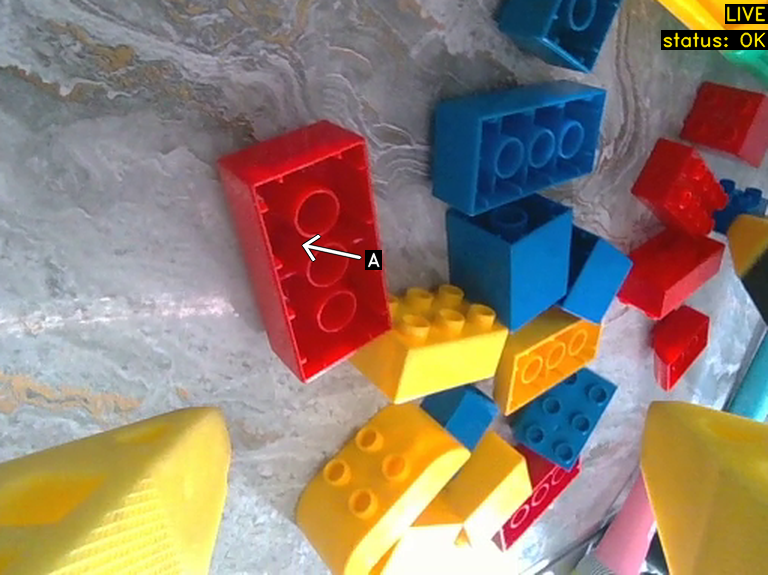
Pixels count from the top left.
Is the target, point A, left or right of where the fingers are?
left
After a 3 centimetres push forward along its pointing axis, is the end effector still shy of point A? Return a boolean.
true
